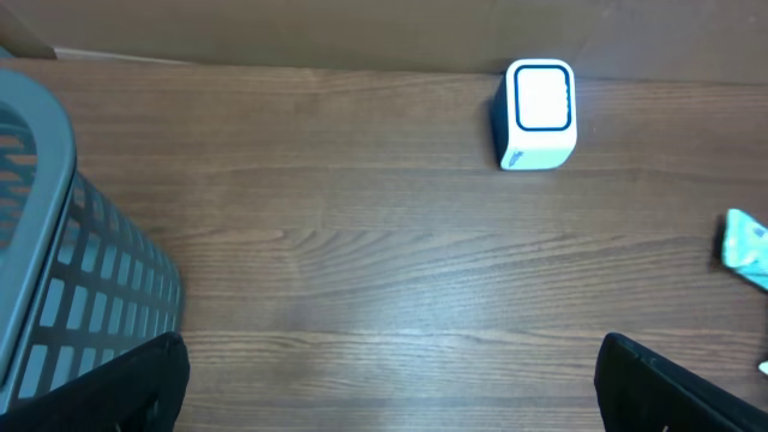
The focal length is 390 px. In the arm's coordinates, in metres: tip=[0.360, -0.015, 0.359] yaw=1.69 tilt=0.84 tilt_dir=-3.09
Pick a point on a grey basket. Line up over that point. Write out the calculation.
Grey basket: at (91, 292)
Where the gripper would land: (359, 368)
Gap right in the picture ≈ -0.184 m
Gap up in the picture ≈ 0.043 m
Picture right, in the arm's axes = (cos(yaw), sin(yaw)) = (cos(1.69), sin(1.69)) = (-0.119, 0.993)
Picture up, in the arm's axes = (-sin(yaw), cos(yaw)) = (-0.993, -0.119)
Move = gap right * picture right + gap up * picture up = -0.184 * (-0.119, 0.993) + 0.043 * (-0.993, -0.119) = (-0.021, -0.188) m
Target = tip + move = (0.360, -0.015) + (-0.021, -0.188) = (0.339, -0.203) m
Distance to move = sqrt((-0.021)^2 + (-0.188)^2) = 0.189 m
Lined up before moving (within 0.02 m)? 0.189 >= 0.02, so no
